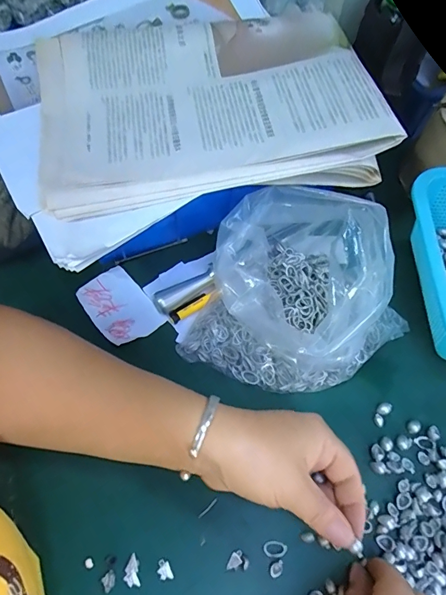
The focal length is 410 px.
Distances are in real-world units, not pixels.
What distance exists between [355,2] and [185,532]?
0.48 meters

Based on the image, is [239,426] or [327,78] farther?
[327,78]

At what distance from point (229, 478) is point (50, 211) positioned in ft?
0.74

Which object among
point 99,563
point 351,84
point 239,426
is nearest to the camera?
point 239,426

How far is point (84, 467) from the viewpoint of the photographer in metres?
0.31

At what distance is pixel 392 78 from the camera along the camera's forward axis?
35.5 cm

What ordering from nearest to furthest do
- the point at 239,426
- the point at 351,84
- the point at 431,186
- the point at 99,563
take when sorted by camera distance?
the point at 239,426 < the point at 99,563 < the point at 351,84 < the point at 431,186

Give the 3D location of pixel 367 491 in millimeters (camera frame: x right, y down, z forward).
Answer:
(113, 152, 318)

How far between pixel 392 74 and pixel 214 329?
27.0 cm

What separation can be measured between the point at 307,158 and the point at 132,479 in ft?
0.92

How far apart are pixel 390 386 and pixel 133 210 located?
0.26 meters

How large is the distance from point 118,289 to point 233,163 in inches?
6.22

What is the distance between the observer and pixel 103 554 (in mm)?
288

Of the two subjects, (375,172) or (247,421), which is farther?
(375,172)

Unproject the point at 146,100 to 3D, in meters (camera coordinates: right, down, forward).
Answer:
(-0.066, -0.169, 0.350)

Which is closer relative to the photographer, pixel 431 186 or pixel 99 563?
pixel 99 563

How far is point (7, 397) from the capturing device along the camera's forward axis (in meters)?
0.25

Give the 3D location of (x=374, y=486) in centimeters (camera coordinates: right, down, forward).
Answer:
(11.9, 14.9, 32.0)

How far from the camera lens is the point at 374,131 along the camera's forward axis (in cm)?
31.3

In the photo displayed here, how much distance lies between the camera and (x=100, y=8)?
399 mm

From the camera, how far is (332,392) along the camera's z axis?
349mm

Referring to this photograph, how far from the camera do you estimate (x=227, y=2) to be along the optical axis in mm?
396

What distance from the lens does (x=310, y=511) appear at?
9.90 inches
